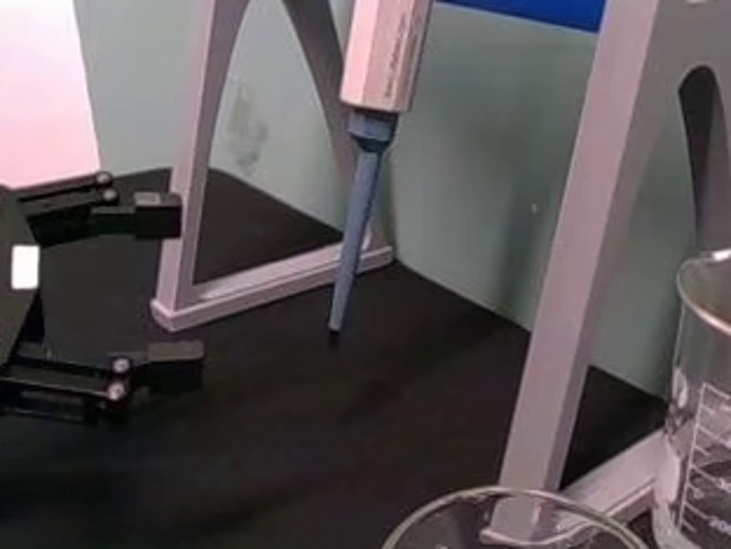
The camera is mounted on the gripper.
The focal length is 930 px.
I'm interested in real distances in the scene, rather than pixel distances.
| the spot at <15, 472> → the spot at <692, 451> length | 296 millimetres |
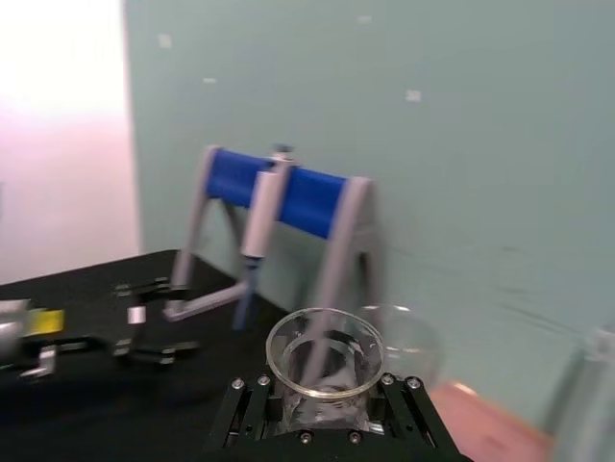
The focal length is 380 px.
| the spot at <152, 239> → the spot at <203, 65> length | 522 millimetres |
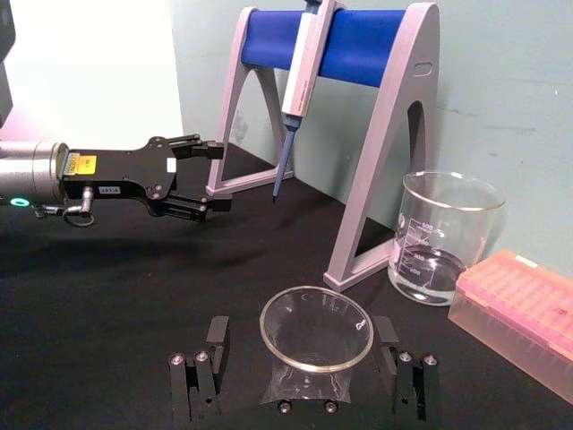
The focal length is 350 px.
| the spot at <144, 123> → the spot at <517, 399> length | 1028 millimetres |
